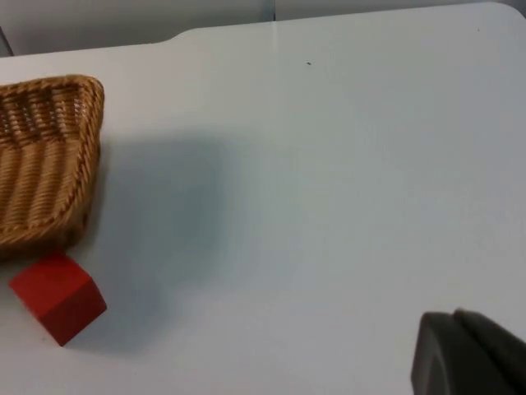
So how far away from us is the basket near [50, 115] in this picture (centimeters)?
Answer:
56.0 cm
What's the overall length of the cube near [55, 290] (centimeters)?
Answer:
6.7 cm
